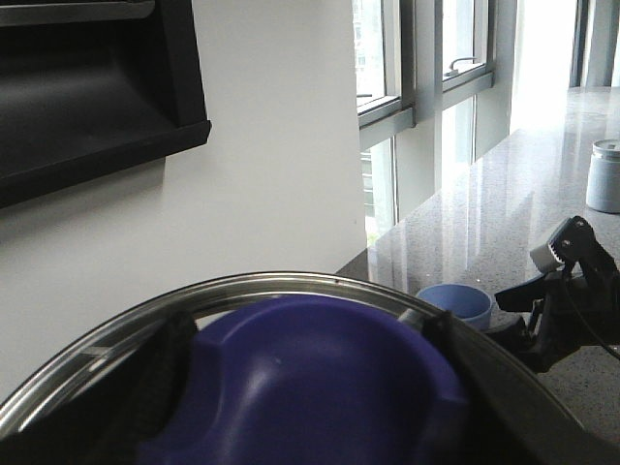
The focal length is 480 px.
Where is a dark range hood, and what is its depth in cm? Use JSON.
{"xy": [87, 88], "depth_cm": 39.9}
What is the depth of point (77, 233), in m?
0.443
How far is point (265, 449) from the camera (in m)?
0.084
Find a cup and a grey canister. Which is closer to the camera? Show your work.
Cup: pixel (454, 301), depth ≈ 57.0 cm
Grey canister: pixel (604, 175), depth ≈ 95.2 cm
Comparison: 57.0 < 95.2
Closer to the camera: cup
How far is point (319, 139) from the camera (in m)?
0.732
